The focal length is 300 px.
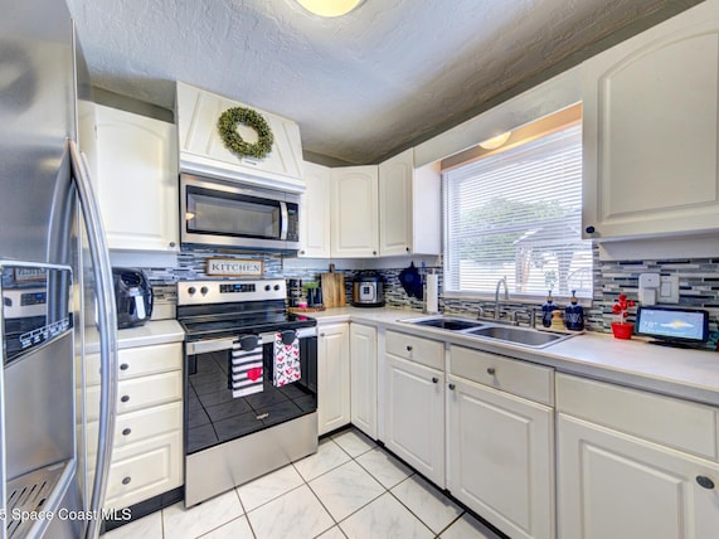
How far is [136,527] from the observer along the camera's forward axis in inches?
57.7

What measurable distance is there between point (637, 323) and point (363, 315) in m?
1.51

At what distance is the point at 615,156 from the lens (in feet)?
4.03

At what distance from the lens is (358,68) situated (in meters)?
1.71

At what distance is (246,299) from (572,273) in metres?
2.15

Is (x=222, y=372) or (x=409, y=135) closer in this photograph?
(x=222, y=372)

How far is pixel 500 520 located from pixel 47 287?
1.80 meters

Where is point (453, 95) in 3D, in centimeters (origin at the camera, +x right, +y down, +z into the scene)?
(63, -116, 198)

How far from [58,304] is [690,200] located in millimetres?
1889

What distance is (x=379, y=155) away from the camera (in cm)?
299

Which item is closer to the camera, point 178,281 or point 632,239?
point 632,239

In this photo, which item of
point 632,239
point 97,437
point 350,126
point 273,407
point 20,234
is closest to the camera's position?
point 20,234

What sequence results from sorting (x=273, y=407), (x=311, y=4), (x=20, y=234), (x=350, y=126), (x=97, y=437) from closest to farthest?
(x=20, y=234) → (x=97, y=437) → (x=311, y=4) → (x=273, y=407) → (x=350, y=126)

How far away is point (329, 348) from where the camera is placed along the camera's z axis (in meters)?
2.14

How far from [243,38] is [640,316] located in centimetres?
231

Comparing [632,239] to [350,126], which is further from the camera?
[350,126]

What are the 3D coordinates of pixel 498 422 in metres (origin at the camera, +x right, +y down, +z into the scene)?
(0.62, 0.69, 1.33)

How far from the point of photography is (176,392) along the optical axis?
61.6 inches

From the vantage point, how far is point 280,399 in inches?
72.8

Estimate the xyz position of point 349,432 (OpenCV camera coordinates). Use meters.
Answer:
(-0.08, 1.25, 2.28)

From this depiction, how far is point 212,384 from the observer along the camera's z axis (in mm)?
1602

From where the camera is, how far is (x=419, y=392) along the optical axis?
5.66 feet

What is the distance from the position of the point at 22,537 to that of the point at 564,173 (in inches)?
90.6
